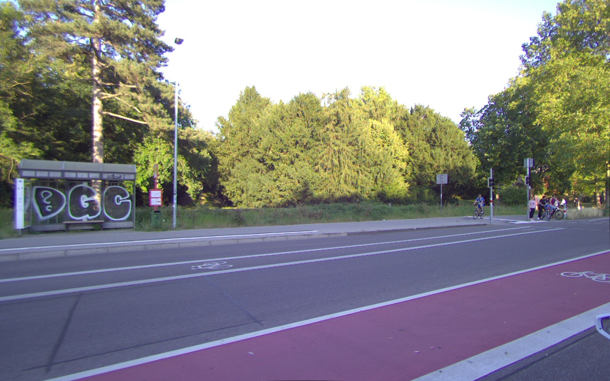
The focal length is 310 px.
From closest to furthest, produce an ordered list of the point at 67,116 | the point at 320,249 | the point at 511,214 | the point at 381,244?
the point at 320,249 → the point at 381,244 → the point at 511,214 → the point at 67,116

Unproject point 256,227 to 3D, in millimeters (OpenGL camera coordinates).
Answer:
(-2426, -1582, -14907)

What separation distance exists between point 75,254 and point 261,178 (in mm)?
33425

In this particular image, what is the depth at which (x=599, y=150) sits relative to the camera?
30111mm

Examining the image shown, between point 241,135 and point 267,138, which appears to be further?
point 241,135

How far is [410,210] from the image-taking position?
960 inches

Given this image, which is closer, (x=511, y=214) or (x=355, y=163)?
(x=511, y=214)

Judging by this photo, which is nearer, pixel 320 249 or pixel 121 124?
pixel 320 249

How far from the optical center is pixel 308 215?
19.2 m

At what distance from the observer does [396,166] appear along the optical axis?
136 ft

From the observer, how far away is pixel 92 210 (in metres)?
14.5

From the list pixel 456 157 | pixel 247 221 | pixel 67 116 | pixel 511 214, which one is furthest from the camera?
pixel 456 157

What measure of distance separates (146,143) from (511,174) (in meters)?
57.2

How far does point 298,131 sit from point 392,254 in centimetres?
3134

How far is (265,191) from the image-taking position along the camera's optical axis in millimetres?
39027

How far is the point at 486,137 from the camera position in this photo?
183 feet

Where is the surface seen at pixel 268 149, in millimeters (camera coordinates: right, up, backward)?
(-5005, 5487, -40751)

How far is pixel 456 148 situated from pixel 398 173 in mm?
8776

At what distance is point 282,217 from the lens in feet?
59.0

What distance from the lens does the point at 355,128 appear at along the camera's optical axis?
41.3 metres

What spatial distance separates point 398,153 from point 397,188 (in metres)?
6.60

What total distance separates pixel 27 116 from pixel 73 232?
27.9 metres

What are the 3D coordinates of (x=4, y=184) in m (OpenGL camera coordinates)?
(-29.39, 0.77, -30.36)
